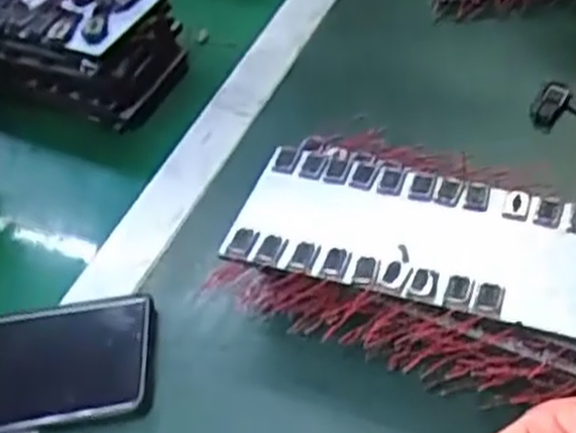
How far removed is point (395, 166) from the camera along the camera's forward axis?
0.455 m

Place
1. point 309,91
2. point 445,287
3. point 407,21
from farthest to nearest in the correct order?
point 407,21 → point 309,91 → point 445,287

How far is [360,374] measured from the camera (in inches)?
16.69

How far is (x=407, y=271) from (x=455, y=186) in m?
0.062

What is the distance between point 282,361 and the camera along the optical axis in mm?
433

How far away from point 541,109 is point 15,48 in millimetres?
365

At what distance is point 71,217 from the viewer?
663mm

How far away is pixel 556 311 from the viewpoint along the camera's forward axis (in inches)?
14.58

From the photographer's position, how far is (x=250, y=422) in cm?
42.0

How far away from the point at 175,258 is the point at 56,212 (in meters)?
0.192

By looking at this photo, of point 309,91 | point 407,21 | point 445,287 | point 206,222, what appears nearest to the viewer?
point 445,287

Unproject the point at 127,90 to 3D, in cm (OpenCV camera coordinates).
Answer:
(-12.2, -9.7, 63.2)

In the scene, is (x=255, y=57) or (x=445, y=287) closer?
(x=445, y=287)

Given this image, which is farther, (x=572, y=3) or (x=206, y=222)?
(x=572, y=3)

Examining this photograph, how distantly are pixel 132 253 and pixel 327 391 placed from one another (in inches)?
6.56

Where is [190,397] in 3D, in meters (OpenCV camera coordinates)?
(-0.051, 0.095, 0.435)

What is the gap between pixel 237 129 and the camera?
61.0 cm

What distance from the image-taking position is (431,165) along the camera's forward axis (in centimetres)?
47.1

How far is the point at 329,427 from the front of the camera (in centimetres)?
41.0

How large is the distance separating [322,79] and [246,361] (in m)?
0.241

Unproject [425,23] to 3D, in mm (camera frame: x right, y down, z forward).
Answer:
(109, -153, 636)

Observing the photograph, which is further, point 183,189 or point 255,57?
point 255,57

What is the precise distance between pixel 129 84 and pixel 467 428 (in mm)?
371
